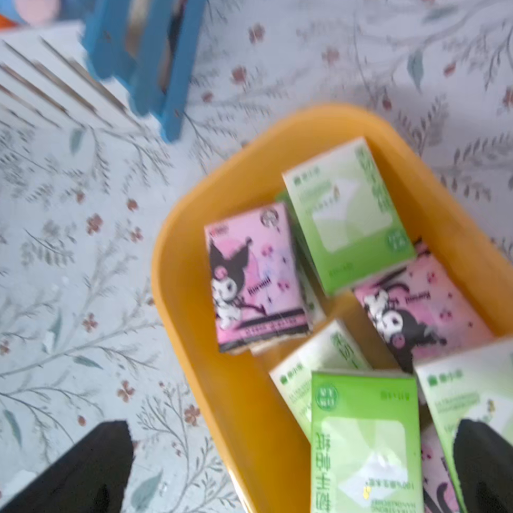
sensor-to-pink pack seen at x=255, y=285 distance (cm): 19.9
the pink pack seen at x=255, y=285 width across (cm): 5.0
